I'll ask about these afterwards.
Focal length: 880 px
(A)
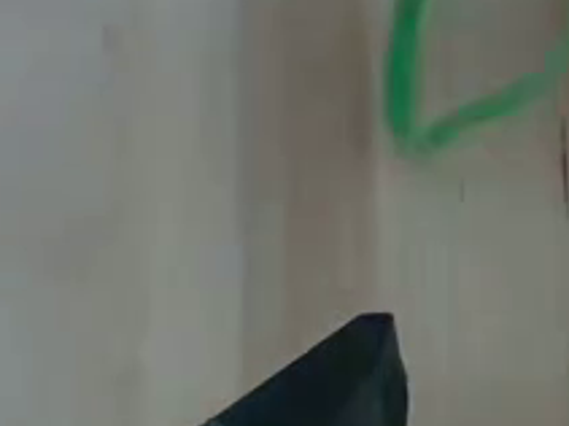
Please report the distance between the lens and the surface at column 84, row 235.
about 18.4 centimetres
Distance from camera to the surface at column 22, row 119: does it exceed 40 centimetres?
no
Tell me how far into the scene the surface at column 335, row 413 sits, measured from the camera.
about 7.7 centimetres
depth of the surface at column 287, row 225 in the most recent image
about 17.5 centimetres
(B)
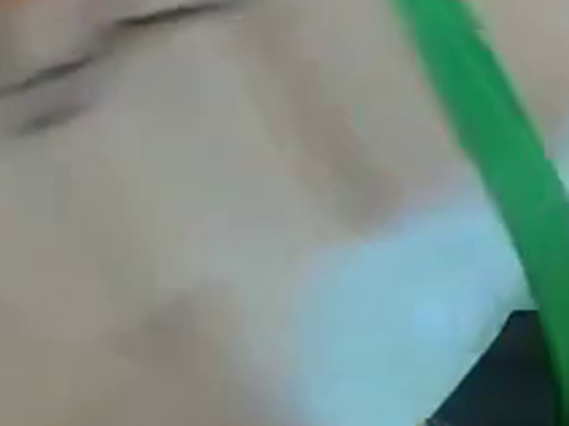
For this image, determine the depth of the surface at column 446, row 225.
about 25.1 centimetres
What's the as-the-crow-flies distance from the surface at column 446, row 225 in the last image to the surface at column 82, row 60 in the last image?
about 11.9 centimetres
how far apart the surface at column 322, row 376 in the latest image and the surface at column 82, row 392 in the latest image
about 6.9 centimetres
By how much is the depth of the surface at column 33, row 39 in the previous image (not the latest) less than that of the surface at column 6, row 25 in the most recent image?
9.0 centimetres
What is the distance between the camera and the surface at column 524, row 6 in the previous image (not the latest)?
about 17.5 centimetres
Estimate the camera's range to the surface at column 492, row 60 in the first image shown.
about 17.3 centimetres
